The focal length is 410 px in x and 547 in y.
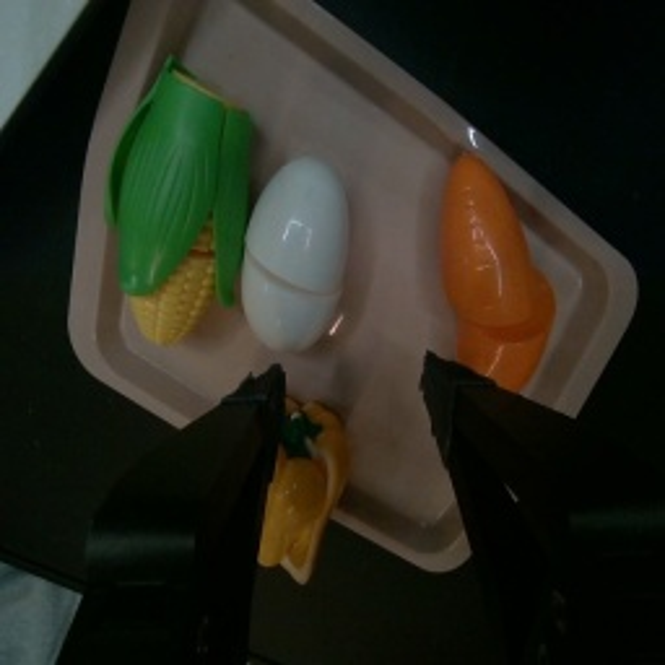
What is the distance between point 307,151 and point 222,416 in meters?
0.096

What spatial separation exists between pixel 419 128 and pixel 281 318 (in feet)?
0.257

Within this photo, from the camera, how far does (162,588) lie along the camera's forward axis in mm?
70

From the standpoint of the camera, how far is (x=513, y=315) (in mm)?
156

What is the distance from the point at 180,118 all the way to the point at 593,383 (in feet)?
0.624

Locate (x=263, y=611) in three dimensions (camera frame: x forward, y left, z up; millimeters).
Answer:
(241, 42, -126)

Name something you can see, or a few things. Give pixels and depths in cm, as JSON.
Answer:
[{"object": "white egg", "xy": [297, 250], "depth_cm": 14.5}, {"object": "carrot", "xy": [487, 261], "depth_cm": 15.4}, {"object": "pink tray", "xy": [393, 157], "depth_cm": 16.6}, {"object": "small yellow squash", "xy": [302, 494], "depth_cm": 16.1}]

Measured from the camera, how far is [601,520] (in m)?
0.071

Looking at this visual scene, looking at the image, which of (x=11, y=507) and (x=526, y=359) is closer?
(x=526, y=359)

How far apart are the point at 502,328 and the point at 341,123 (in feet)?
0.289

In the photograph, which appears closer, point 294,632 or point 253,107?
point 253,107

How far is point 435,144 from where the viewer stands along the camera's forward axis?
164 millimetres

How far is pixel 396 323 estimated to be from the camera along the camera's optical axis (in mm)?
184

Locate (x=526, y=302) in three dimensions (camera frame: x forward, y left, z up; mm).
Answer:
(156, -74, 8)

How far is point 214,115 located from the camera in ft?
0.461

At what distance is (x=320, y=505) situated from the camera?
16.6 cm

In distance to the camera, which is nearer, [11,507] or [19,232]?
[19,232]

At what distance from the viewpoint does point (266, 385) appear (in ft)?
0.410
